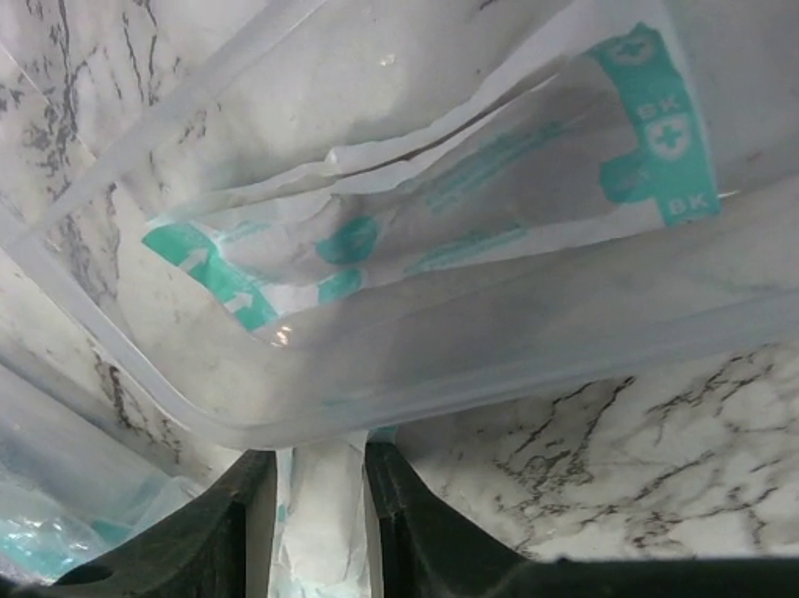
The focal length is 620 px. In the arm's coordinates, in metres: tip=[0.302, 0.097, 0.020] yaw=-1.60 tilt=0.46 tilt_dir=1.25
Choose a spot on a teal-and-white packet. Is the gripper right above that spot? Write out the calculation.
Teal-and-white packet: pixel (323, 540)
Where the gripper would land: (330, 439)
Offset right in the image ≈ -0.003 m
Offset up in the image ≈ -0.046 m
Image right, in the arm's axes = (cos(yaw), sin(yaw)) = (cos(-1.60), sin(-1.60)) = (-0.029, -1.000)
Image up, in the arm's axes = (-sin(yaw), cos(yaw)) = (1.000, -0.029)
Move = offset right × image right + offset up × image up = -0.003 × (-0.029, -1.000) + (-0.046) × (1.000, -0.029) = (-0.046, 0.004) m
Target = tip + move = (0.302, 0.097) + (-0.046, 0.004) = (0.256, 0.101) m
Length of the move = √((-0.046)² + 0.004²) = 0.046 m
Lined up (within 0.02 m)? 0.046 ≥ 0.02, so no
